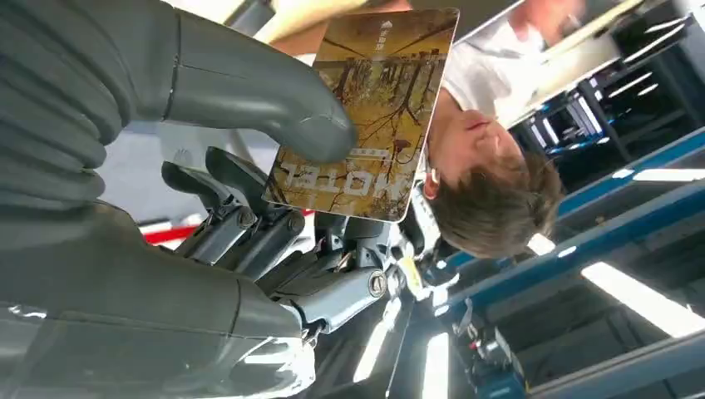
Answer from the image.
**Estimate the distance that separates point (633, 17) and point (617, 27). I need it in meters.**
about 0.09 m

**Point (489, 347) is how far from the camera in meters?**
about 2.11 m

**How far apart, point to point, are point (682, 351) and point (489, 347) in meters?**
about 0.95 m

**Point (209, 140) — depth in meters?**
about 1.52 m

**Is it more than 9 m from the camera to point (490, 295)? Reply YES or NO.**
NO

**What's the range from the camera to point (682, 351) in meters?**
about 1.86 m

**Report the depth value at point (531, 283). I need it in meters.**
about 3.72 m

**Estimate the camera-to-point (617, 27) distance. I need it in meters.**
about 2.41 m

